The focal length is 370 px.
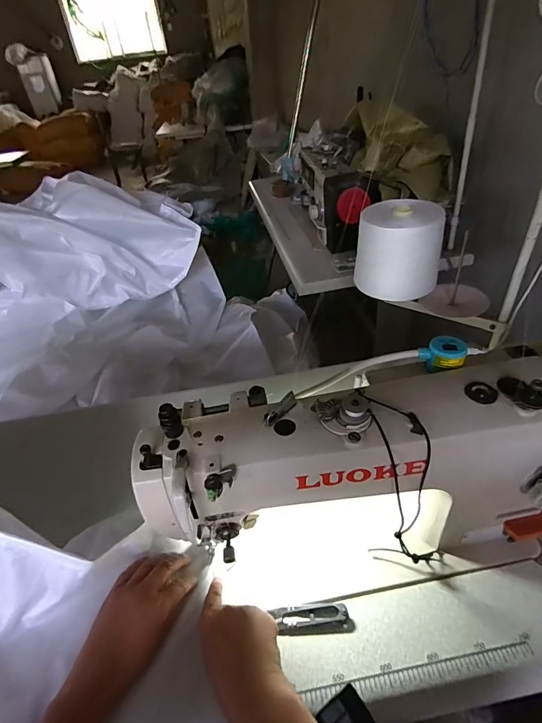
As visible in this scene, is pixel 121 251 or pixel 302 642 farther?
pixel 121 251

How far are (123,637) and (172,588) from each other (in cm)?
6.4

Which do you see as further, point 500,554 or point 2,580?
point 500,554

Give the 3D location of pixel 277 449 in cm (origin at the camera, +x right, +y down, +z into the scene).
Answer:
(0.6, 8.3, 35.2)

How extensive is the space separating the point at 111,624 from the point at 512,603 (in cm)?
44.0

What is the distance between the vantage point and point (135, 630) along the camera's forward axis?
37.8 cm

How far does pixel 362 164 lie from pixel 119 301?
85.8cm

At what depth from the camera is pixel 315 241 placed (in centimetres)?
129.2

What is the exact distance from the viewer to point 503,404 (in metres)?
0.365

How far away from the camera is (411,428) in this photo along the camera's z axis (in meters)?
0.351

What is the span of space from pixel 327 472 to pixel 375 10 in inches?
88.02

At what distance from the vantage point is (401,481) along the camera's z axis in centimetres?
37.1

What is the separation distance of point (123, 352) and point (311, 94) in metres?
2.113

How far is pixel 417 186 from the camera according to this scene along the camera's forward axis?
0.989 m

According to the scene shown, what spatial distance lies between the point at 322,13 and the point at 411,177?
174.6 centimetres

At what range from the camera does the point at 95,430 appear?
0.671 metres

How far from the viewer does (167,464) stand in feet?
1.129

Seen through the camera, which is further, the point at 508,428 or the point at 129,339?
the point at 129,339

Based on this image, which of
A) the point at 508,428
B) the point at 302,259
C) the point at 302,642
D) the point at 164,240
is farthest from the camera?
the point at 302,259

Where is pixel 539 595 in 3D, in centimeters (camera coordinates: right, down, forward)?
(30.8, 26.9, 43.0)

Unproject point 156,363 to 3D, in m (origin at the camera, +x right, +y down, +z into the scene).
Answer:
(-0.344, 0.005, 1.121)

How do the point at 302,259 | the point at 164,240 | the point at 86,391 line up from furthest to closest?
the point at 302,259 → the point at 164,240 → the point at 86,391

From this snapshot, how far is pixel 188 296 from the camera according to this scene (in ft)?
4.886
